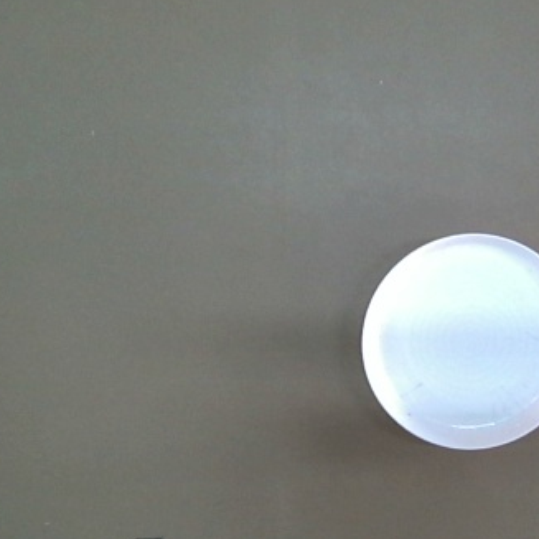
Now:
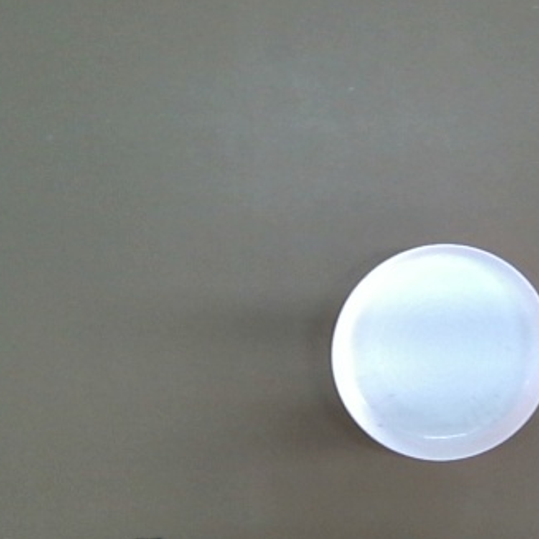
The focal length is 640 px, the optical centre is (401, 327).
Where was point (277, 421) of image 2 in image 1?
[307, 409]
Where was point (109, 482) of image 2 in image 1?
[143, 468]
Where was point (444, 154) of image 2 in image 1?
[472, 145]
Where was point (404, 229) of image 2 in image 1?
[433, 220]
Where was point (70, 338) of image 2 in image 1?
[107, 327]
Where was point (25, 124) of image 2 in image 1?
[68, 119]
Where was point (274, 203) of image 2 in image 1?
[305, 194]
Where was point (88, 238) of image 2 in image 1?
[126, 229]
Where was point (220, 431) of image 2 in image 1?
[251, 419]
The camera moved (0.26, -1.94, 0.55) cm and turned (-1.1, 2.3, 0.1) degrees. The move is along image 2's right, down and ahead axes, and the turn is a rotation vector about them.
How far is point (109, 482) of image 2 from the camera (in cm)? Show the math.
Same point in image 1: (143, 468)
Lens distortion: small
With the camera's turn undone = (143, 468) rotated by (1.1, -2.3, -0.1) degrees = (114, 458)
Disparity in y = 458 − 482 = -24 px
Pixels from centre = 458 − 327 = 131 px
Depth = (focal length × move down − pixels from centre × move ahead) ÷ disparity = (640 × (-1.94) − 131 × 0.55) ÷ (-24) = (-1241.6 − 72.05) ÷ (-24) = -1313.65 ÷ (-24) = 54.7 cm
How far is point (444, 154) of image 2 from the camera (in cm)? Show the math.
Same point in image 1: (472, 145)
Lens distortion: small
With the camera's turn undone = (472, 145) rotated by (1.1, -2.3, -0.1) degrees = (446, 132)
Disparity in y = 132 − 154 = -22 px
Pixels from centre = 132 − 327 = -195 px
Depth = (focal length × move down − pixels from centre × move ahead) ÷ disparity = (640 × (-1.94) − (-195) × 0.55) ÷ (-22) = (-1241.6 − (-107.25)) ÷ (-22) = -1134.35 ÷ (-22) = 51.6 cm
